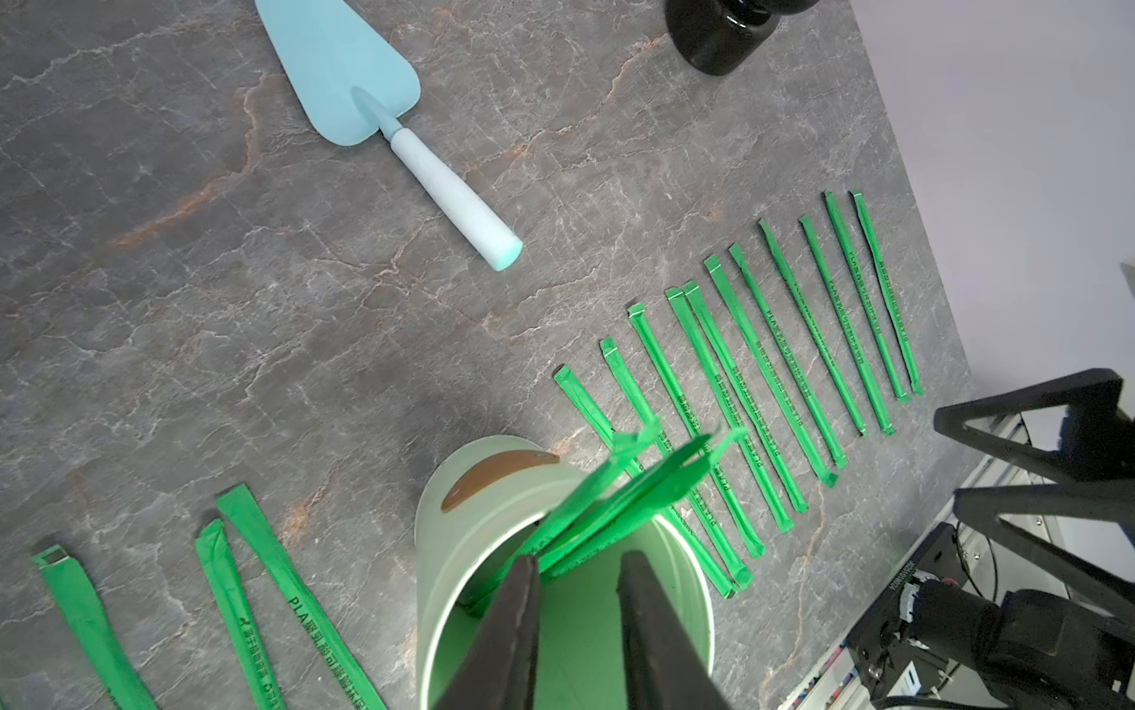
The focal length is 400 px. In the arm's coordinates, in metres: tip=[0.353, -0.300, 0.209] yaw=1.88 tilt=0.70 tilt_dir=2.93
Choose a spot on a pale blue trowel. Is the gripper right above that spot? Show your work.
Pale blue trowel: pixel (356, 84)
Spot straight below the gripper: (529, 530)
Gap right in the image ≈ -0.076 m
Gap up in the image ≈ 0.225 m
Image right, in the arm's axes = (cos(yaw), sin(yaw)) = (cos(1.88), sin(1.88)) = (-0.304, 0.953)
Image up, in the arm's axes = (-sin(yaw), cos(yaw)) = (-0.953, -0.304)
Move = gap right × image right + gap up × image up = -0.076 × (-0.304, 0.953) + 0.225 × (-0.953, -0.304) = (-0.191, -0.141) m
New position = tip + move = (0.353, -0.300) + (-0.191, -0.141) = (0.162, -0.441) m
Distance to move = √((-0.191)² + (-0.141)²) = 0.237 m
Lined up (within 0.02 m)? 0.237 ≥ 0.02, so no
